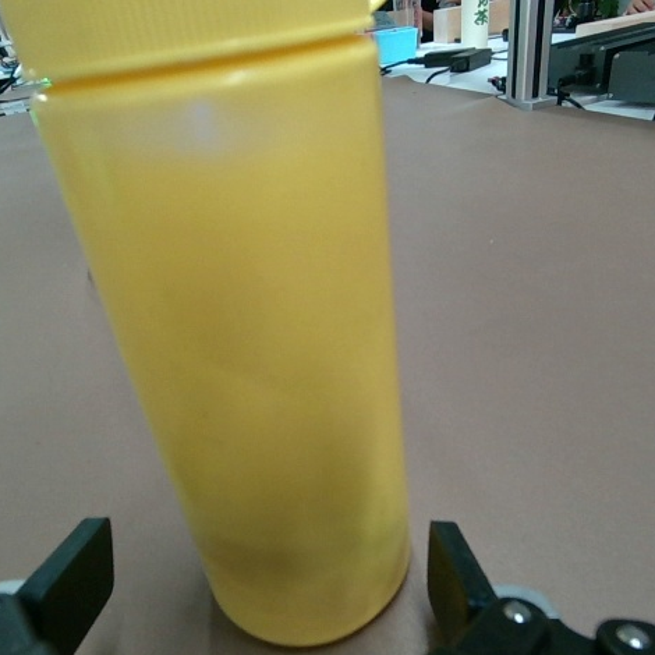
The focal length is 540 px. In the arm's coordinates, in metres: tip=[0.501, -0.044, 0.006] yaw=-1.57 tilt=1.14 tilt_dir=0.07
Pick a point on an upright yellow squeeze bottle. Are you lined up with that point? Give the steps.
Upright yellow squeeze bottle: pixel (239, 349)
Spot straight below the gripper: (282, 556)
Error right in the picture ≈ 0.010 m (measured in the arm's xy plane; from this camera angle, the point appears left of the landing spot)
Error up in the picture ≈ -0.027 m (measured in the arm's xy plane; from this camera angle, the point appears above the landing spot)
Picture right, in the arm's axes = (cos(yaw), sin(yaw)) = (cos(-1.57), sin(-1.57)) = (0.001, -1.000)
Picture up, in the arm's axes = (-sin(yaw), cos(yaw)) = (1.000, 0.001)
Move = error right × picture right + error up × picture up = 0.010 × (0.001, -1.000) + (-0.027) × (1.000, 0.001) = (-0.027, -0.010) m
Goal = tip + move = (0.501, -0.044) + (-0.027, -0.010) = (0.474, -0.054) m
Distance to move = √((-0.027)² + (-0.010)²) = 0.029 m
Lined up (within 0.02 m)? 0.029 ≥ 0.02, so no
